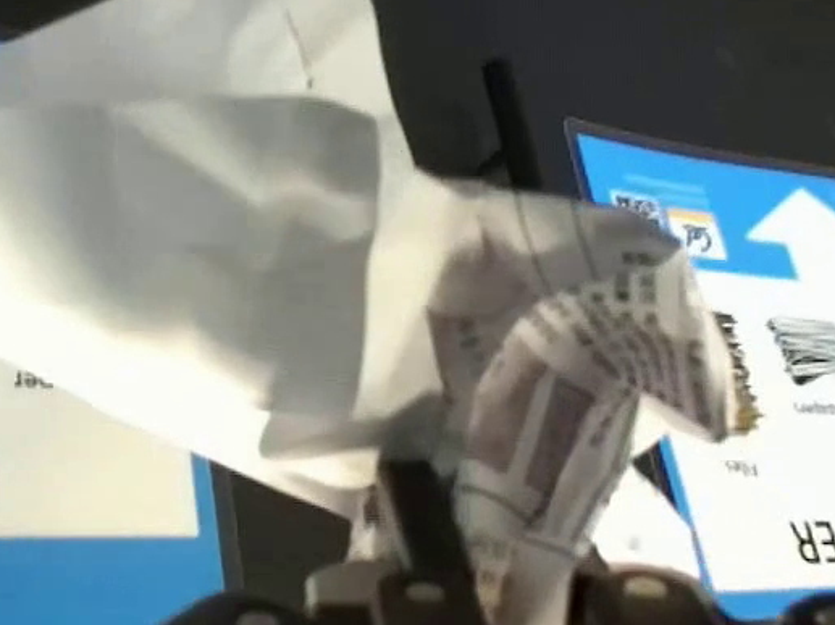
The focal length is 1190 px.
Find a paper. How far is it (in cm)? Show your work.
Position in the image: (172, 226)
Endpoints: (21, 39), (627, 468)
Size in the image = sqrt((627 - 21)^2 + (468 - 39)^2) = 742 px
Real size ≈ 9.6 cm
Depth = focal length * real size / size in the image = 1190 * 9.6 / 742 = 15.4 cm
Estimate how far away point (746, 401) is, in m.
0.502
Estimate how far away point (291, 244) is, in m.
0.157
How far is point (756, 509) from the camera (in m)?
0.478
